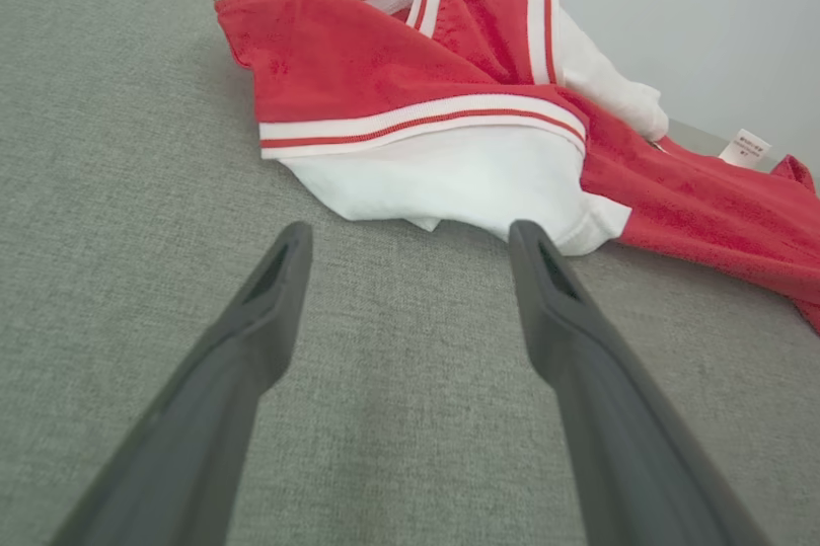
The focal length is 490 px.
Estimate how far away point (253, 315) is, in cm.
8.2
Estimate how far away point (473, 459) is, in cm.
15.2
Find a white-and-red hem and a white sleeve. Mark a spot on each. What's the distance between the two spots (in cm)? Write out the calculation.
White-and-red hem: at (352, 134), depth ≈ 19.9 cm
White sleeve: at (587, 73), depth ≈ 26.6 cm
Offset across the image ≈ 12.8 cm
Depth offset = 26.6 − 19.9 = 6.7 cm
Straight-line distance = √(offset across the image² + depth offset²) = √(12.8² + 6.7²) = 14.4 cm
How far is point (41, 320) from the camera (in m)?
0.14
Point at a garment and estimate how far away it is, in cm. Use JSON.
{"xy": [451, 111], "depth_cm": 20.7}
